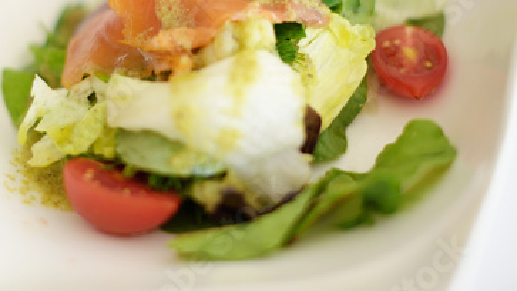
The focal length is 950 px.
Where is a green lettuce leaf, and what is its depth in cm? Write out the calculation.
Position in the image: (335, 197)
Edge pixels: (181, 254), (455, 149)
Apparent span = √((455 − 181)² + (254 − 149)²) = 293 px
Actual span ≈ 7.7 cm
Depth = focal length × actual span ÷ apparent span = 950 × 7.7 ÷ 293 = 25.0 cm
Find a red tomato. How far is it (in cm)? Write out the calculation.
Position in the image: (116, 198)
Edge pixels: (63, 176), (168, 218)
Apparent span = √((168 − 63)² + (218 − 176)²) = 113 px
Actual span ≈ 3.2 cm
Depth = focal length × actual span ÷ apparent span = 950 × 3.2 ÷ 113 = 26.9 cm
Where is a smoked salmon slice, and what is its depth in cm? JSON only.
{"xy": [191, 2], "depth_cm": 28.9}
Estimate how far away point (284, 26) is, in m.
0.289
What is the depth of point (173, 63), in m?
0.275
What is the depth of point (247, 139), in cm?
25.7
